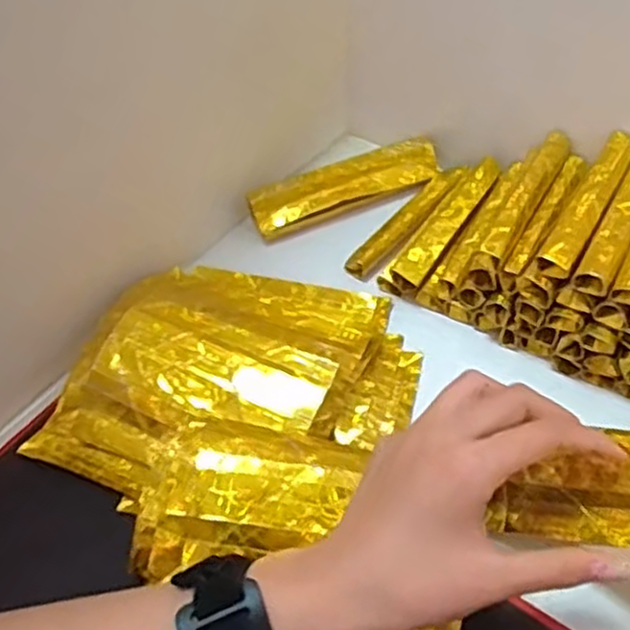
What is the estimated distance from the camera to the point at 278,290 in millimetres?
516

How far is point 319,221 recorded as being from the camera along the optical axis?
0.557 m

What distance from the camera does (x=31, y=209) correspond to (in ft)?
1.389

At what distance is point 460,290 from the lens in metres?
0.475

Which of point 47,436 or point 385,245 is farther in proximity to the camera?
point 385,245

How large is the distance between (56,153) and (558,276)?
0.296 meters

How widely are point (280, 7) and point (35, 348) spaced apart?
0.940 feet

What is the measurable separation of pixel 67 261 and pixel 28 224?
4.8cm

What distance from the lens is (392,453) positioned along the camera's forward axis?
1.182 feet

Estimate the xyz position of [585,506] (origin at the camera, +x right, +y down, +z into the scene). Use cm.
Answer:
(13.4, 9.5, 36.8)

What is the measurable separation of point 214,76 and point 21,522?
0.303 metres

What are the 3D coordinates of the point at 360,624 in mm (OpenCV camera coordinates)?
(20, 128, 323)

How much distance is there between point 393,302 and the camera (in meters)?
0.505

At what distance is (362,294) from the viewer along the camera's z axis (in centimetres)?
51.5

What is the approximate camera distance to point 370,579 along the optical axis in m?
0.324

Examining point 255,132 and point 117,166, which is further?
point 255,132

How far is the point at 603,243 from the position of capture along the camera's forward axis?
0.409 m

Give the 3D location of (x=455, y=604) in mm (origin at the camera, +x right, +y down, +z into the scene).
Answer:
(60, 122, 324)

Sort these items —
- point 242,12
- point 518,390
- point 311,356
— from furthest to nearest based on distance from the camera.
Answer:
point 242,12 > point 311,356 > point 518,390

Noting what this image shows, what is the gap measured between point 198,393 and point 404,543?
6.47 inches

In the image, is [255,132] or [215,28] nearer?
[215,28]

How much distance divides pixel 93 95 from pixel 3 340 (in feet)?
0.506

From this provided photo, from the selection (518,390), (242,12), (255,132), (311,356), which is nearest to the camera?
(518,390)
